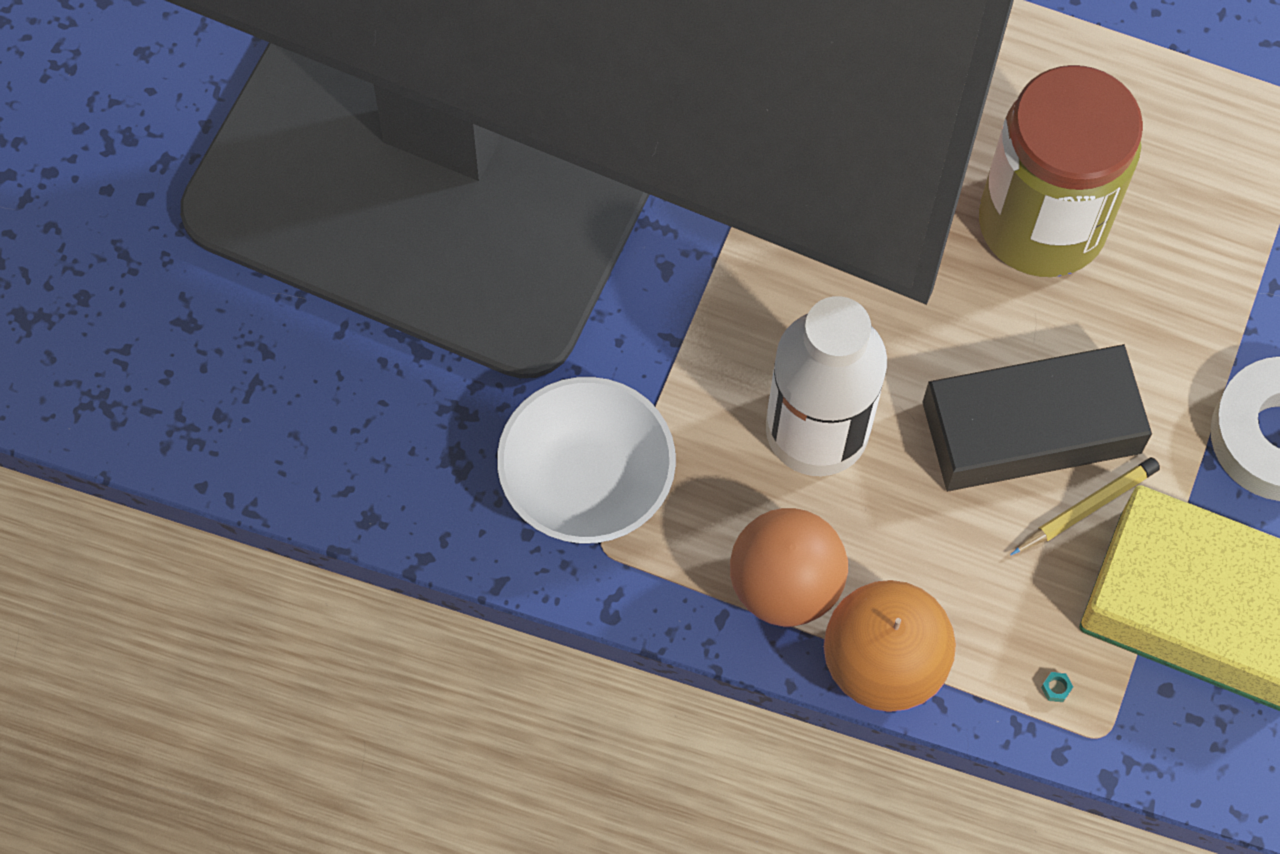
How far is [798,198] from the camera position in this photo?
1.16 meters

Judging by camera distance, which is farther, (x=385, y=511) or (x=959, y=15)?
(x=385, y=511)

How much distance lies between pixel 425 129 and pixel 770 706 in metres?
0.34

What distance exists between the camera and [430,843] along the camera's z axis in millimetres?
2083

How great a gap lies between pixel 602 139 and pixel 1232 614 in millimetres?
373

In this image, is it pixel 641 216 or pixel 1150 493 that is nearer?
pixel 1150 493

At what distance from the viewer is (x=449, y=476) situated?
49.81 inches

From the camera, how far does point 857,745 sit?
2.12 meters

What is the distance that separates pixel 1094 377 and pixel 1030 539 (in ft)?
0.28

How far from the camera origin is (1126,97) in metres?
1.22

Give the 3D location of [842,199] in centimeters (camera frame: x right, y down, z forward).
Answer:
(9.1, -10.3, 114.5)

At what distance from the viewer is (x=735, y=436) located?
1273 millimetres

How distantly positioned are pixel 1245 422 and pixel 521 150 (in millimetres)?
394

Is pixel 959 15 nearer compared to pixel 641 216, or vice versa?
pixel 959 15

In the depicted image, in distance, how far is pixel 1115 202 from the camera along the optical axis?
1.24 meters

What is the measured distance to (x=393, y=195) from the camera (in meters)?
1.31

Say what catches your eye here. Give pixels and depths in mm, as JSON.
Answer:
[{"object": "jar", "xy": [1061, 170], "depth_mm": 1207}, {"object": "bowl", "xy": [586, 460], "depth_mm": 1263}]

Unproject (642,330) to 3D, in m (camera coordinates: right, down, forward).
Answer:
(0.001, -0.049, 1.296)
